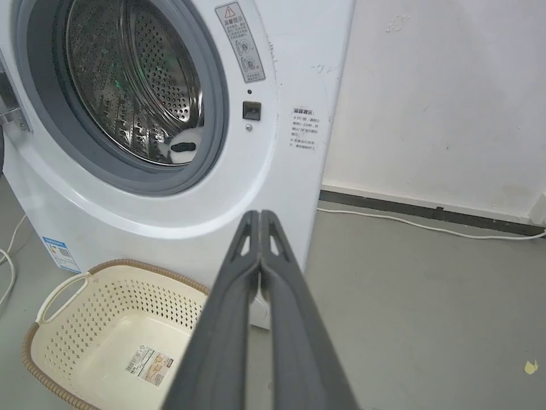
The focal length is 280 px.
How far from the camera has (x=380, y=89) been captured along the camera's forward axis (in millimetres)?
771

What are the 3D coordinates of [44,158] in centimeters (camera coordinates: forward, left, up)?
(47.4, 42.1, 8.6)

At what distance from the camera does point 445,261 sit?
0.803m

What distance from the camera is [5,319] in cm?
57.9

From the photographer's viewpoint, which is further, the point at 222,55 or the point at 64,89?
the point at 64,89

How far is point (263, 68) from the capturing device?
1.010 ft

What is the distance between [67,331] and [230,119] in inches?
19.64

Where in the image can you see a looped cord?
[12,277]

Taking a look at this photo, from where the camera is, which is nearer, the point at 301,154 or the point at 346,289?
the point at 301,154

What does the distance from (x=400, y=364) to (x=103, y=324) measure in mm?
623

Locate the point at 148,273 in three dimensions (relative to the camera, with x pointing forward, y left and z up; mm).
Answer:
(549, 254, -138)

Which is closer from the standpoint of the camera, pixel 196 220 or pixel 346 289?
pixel 196 220

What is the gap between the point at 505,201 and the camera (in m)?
0.861

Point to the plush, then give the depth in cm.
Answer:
(185, 143), 56.1 cm

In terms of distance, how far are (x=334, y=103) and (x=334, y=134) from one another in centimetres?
59.3

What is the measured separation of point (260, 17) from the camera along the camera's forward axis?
0.876 ft

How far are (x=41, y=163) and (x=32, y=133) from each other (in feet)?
0.191

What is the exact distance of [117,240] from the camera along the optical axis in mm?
530

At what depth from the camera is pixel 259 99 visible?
329mm
